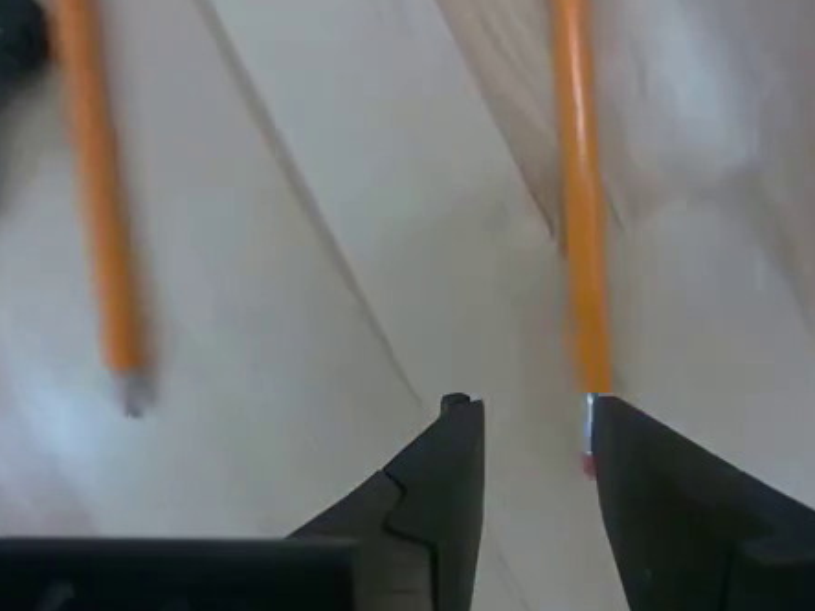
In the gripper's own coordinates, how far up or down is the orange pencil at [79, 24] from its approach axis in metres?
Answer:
0.070 metres up.
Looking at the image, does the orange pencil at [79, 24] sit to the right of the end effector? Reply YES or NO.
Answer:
NO.
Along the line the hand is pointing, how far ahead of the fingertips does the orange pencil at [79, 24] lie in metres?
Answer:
~0.049 metres.
